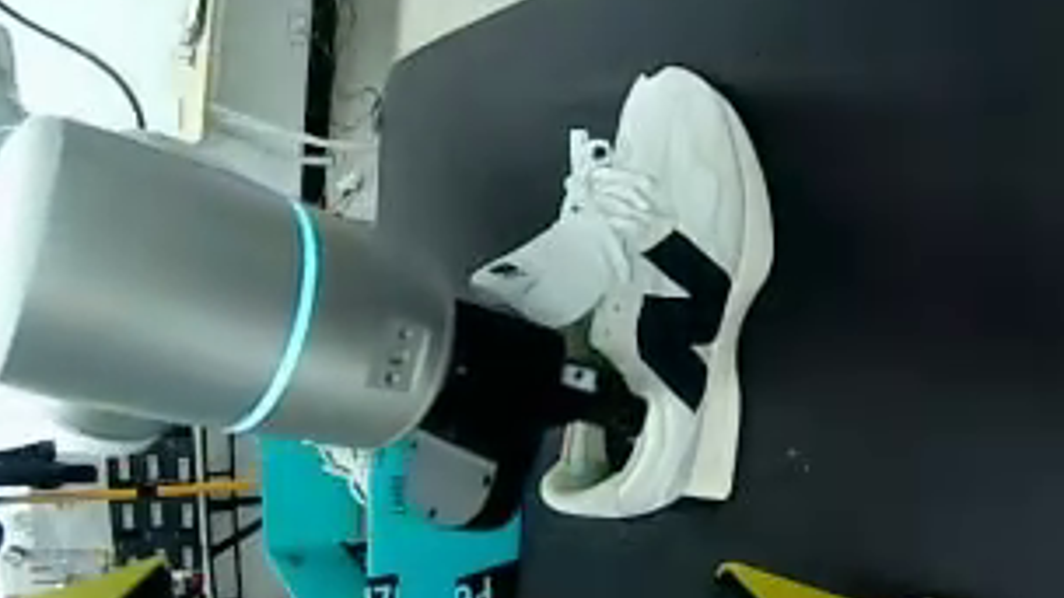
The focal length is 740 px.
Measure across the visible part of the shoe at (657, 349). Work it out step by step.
True size ≈ 25.0 cm
Edges: (587, 135), (706, 498)
Apparent size = √((706 − 587)² + (498 − 135)²) = 382 px
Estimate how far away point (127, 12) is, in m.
2.99
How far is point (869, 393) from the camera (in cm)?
35.8
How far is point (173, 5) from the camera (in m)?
3.07
